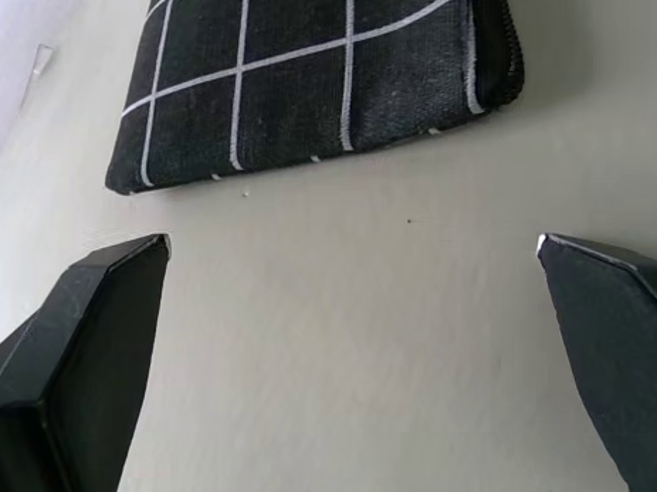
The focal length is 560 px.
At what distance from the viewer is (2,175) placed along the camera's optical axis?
0.838ft

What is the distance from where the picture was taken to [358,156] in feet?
0.47

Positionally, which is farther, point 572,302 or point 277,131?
point 277,131

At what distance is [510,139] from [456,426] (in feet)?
0.20

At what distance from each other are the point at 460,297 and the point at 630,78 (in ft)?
0.18

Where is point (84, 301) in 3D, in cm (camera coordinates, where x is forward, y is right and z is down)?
(7.1, -3.2, 0.7)

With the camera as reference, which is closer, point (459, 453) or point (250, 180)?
point (459, 453)

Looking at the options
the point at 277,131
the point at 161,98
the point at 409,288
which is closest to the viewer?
the point at 409,288

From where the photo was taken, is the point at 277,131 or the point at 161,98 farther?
the point at 161,98

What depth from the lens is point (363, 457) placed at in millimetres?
117

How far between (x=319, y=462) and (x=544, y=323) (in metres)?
0.06

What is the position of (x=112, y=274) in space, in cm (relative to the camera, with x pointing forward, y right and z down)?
(7.7, -3.0, 0.4)

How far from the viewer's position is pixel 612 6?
4.61 inches

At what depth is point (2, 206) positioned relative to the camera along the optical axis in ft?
0.80

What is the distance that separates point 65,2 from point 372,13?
21.8 cm

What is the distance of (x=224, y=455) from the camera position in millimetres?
136

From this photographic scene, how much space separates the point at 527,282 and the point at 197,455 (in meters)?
0.09

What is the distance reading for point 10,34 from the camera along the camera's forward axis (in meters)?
0.31

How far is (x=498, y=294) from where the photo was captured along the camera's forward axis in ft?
0.37

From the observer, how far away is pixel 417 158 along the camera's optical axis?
0.13 m

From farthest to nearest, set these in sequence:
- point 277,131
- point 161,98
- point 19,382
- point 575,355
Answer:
point 161,98, point 277,131, point 575,355, point 19,382

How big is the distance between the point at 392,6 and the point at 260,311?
83mm

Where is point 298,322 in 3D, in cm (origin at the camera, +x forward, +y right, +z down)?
(13.7, -0.8, 1.8)
